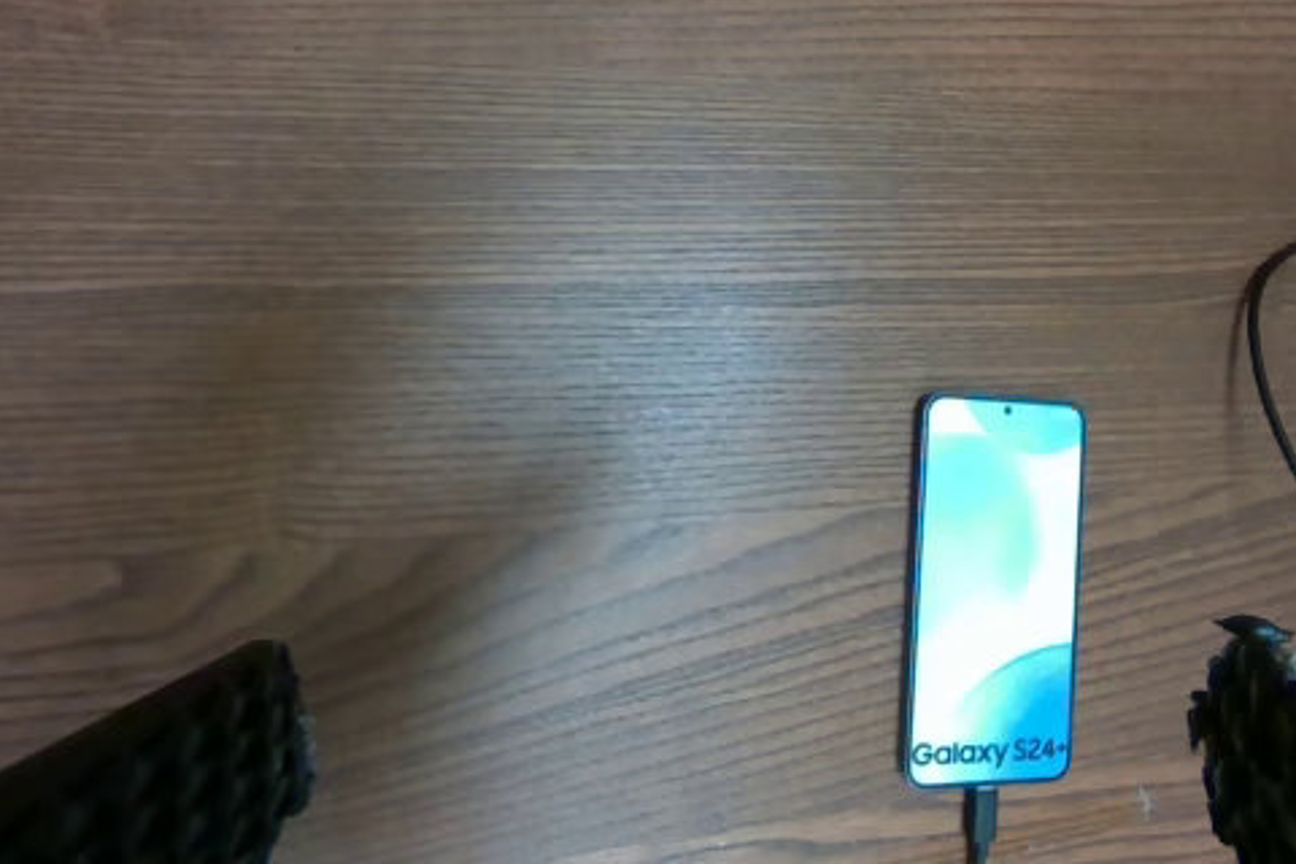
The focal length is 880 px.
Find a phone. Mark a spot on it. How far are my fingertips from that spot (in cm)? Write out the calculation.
Where the fingertips would meet: at (719, 690), depth ≈ 9.5 cm
Phone: at (1000, 471), depth ≈ 35.9 cm
Ahead = object depth - fingertip depth = 35.9 - 9.5 = 26.4 cm
Right of the fingertips ≈ 11.2 cm
Down from the fingertips ≈ 0.4 cm
Straight-line distance = sqrt(ahead^2 + right^2 + down^2) = sqrt(26.4^2 + 11.2^2 + 0.4^2) = 28.7 cm
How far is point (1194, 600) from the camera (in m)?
0.394
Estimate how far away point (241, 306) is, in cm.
29.5
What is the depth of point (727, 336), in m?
0.339
